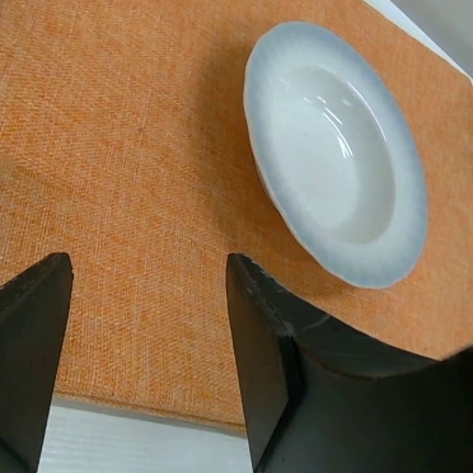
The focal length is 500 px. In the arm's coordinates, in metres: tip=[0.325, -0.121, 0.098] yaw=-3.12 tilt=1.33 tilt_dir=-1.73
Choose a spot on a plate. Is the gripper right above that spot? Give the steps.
Plate: pixel (337, 153)
Going straight down, the gripper lands at: (46, 310)
Error right in the image ≈ 0.203 m
Error up in the image ≈ 0.133 m
Image right, in the arm's axes = (cos(yaw), sin(yaw)) = (cos(-3.12), sin(-3.12)) = (-1.000, -0.022)
Image up, in the arm's axes = (-sin(yaw), cos(yaw)) = (0.022, -1.000)
Move = error right × image right + error up × image up = 0.203 × (-1.000, -0.022) + 0.133 × (0.022, -1.000) = (-0.200, -0.137) m
Goal = tip + move = (0.325, -0.121) + (-0.200, -0.137) = (0.125, -0.258) m
Length of the move = √((-0.200)² + (-0.137)²) = 0.242 m
Lined up (within 0.02 m)? 0.242 ≥ 0.02, so no
